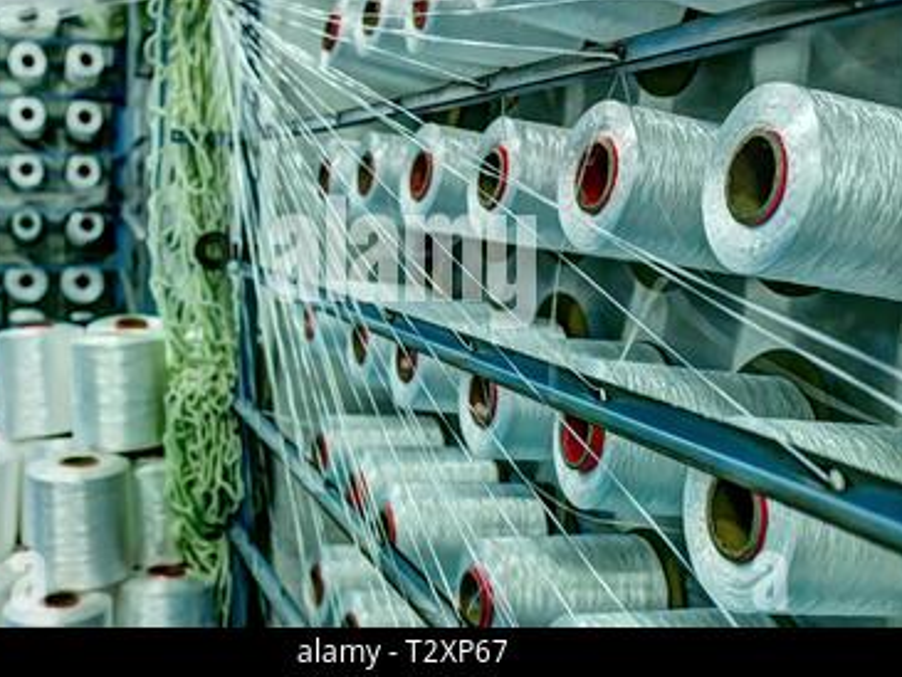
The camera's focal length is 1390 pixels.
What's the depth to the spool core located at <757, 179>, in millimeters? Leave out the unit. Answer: 644
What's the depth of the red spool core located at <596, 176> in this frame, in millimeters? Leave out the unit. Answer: 743
